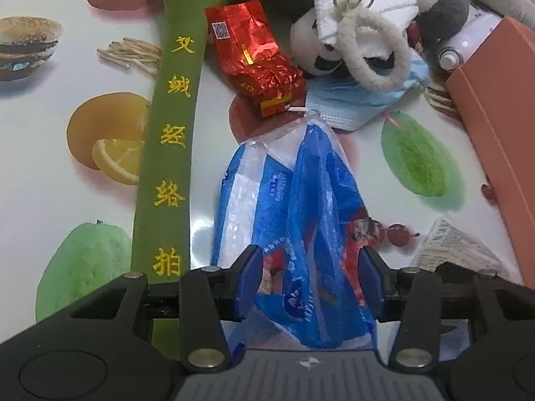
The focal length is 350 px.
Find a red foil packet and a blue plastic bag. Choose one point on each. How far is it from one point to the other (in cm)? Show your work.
Red foil packet: pixel (253, 62), depth ≈ 26.1 cm
Blue plastic bag: pixel (289, 193), depth ≈ 16.9 cm
Gap across the image ≈ 10.1 cm
Depth gap = 26.1 - 16.9 = 9.2 cm
Distance = √(gap across the image² + depth gap²) = √(10.1² + 9.2²) = 13.7 cm
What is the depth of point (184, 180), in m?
0.183
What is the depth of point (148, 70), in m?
0.238
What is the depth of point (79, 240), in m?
0.159
